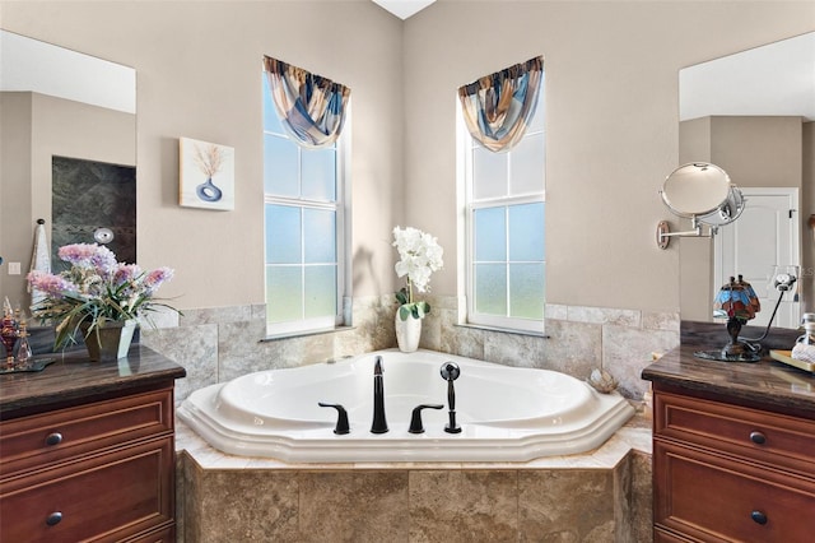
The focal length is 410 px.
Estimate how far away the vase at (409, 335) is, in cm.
293.4
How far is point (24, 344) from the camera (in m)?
1.56
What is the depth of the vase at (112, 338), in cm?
165.2
